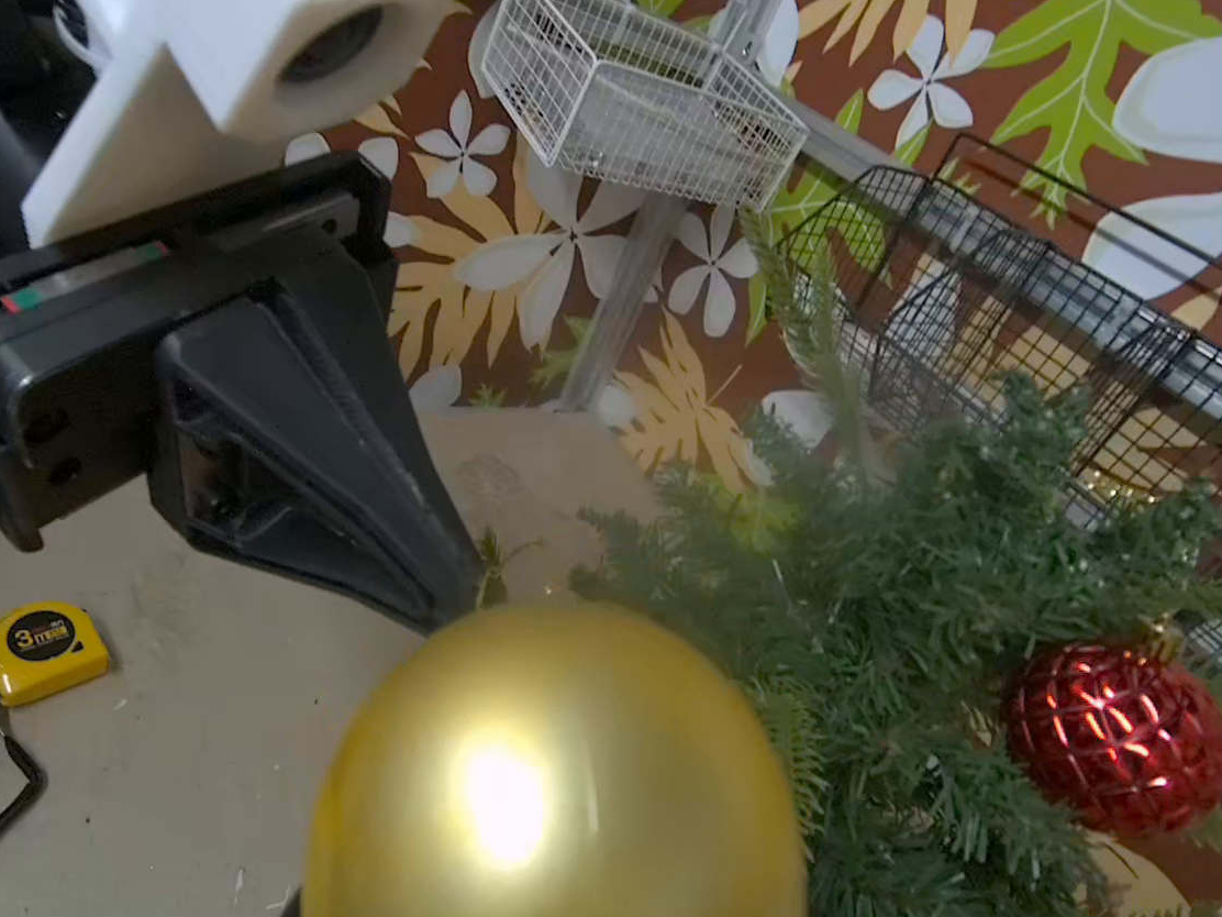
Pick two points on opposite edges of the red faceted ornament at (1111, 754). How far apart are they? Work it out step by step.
Actual span ≈ 4.8 cm
Edge pixels: (1081, 819), (1157, 659)
Apparent span = √((1157 − 1081)² + (819 − 659)²) = 177 px
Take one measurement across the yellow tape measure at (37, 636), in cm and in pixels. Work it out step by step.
Actual span ≈ 5.5 cm
Edge pixels: (26, 606), (58, 690)
Apparent span = √((58 − 26)² + (690 − 606)²) = 90 px
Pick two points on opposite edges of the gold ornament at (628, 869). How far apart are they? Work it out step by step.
Actual span ≈ 4.9 cm
Edge pixels: (306, 869), (803, 869)
Apparent span = 803 − 306 = 497 px
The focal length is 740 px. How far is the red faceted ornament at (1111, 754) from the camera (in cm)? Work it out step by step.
Distance = focal length × actual span ÷ apparent span = 740 × 4.8 ÷ 177 = 20.1 cm
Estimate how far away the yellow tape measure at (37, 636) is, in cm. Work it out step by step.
Distance = focal length × actual span ÷ apparent span = 740 × 5.5 ÷ 90 = 45.2 cm
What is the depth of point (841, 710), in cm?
26.7
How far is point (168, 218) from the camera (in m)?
0.147
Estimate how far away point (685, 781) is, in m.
0.070
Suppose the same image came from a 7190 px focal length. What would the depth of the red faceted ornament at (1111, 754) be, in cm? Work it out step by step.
Distance = focal length × actual span ÷ apparent span = 7190 × 4.8 ÷ 177 = 195.0 cm
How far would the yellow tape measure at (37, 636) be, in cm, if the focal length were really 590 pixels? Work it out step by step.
Distance = focal length × actual span ÷ apparent span = 590 × 5.5 ÷ 90 = 36.1 cm
